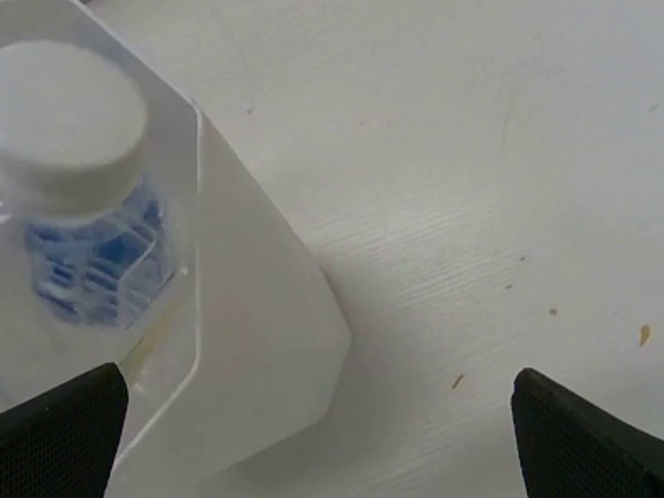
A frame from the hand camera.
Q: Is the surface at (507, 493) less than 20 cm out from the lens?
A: no
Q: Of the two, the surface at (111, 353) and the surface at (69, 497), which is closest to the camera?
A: the surface at (69, 497)
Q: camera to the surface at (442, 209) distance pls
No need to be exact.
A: about 49 cm
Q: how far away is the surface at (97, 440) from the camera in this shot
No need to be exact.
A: about 13 cm
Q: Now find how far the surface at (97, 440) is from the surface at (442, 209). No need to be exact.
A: about 39 cm
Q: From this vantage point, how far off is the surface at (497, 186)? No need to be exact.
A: about 48 cm
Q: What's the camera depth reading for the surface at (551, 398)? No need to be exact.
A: about 12 cm
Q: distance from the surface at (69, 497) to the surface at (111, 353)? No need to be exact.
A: about 23 cm
